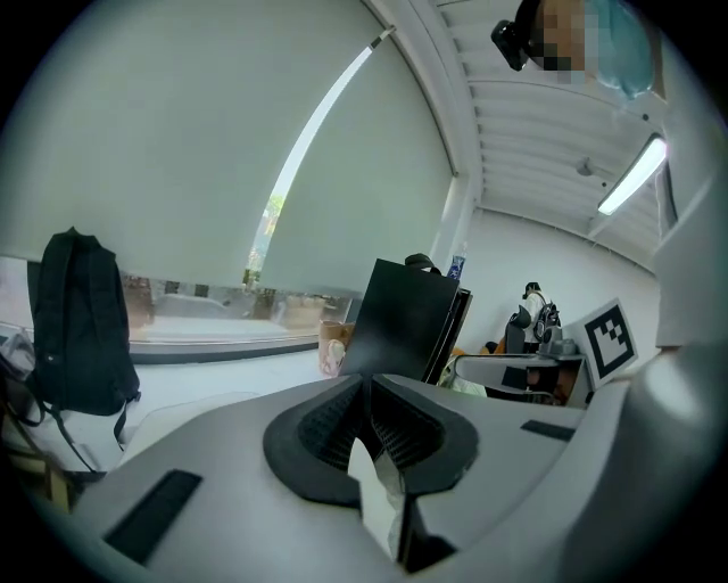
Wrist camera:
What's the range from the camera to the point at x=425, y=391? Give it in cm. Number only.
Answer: 7.5
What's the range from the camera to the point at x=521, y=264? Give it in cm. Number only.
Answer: 213.6
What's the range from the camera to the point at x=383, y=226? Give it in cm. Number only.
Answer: 111.5
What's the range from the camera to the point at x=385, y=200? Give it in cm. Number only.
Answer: 104.0
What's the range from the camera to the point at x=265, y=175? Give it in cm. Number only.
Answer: 51.5
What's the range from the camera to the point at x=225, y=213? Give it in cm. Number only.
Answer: 46.7
